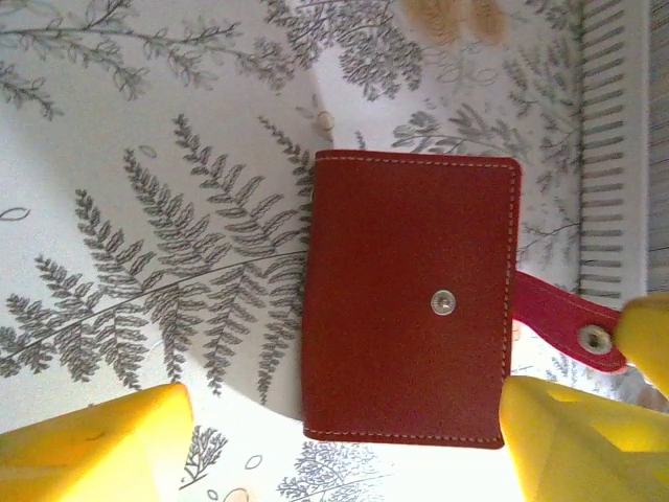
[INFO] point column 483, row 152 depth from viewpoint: 9 in.
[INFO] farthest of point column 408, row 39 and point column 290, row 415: Point column 408, row 39.
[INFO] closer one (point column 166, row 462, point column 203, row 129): Point column 166, row 462.
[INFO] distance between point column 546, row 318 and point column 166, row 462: 5 in.
